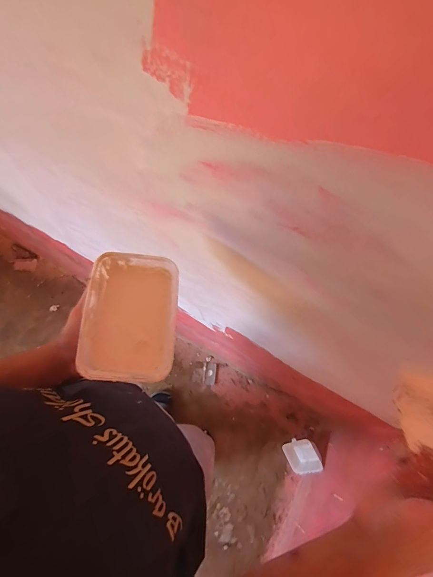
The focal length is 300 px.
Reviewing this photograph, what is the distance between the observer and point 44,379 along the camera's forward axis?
0.406 metres

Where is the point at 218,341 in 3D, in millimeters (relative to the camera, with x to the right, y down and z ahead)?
(7, 223, 1262)

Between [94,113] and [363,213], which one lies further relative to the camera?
[94,113]

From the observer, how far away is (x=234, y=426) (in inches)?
58.62

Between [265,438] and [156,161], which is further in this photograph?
[265,438]

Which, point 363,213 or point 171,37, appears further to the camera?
point 363,213

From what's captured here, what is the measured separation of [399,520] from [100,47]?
53.0cm

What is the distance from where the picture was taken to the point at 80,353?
377 mm

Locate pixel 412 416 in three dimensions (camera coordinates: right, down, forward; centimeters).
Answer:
(19.2, 12.5, 29.2)

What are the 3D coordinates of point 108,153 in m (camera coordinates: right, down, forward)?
(-0.160, -0.201, 0.442)

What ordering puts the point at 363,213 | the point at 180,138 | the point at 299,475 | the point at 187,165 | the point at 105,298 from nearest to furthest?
the point at 363,213
the point at 180,138
the point at 187,165
the point at 105,298
the point at 299,475

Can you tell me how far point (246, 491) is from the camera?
1.403 metres

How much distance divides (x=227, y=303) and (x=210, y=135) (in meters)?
0.478

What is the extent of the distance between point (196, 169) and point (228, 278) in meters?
0.273

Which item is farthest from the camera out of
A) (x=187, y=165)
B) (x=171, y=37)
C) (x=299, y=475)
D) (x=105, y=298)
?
(x=299, y=475)

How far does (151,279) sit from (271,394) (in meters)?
1.273

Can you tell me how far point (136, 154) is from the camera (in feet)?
1.339

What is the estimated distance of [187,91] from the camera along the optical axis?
0.887ft

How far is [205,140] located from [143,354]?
0.947 ft

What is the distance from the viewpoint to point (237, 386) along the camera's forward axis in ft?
5.060

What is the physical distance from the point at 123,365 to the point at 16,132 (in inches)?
17.35

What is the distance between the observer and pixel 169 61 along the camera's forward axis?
253mm

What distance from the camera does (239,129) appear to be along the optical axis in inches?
10.87
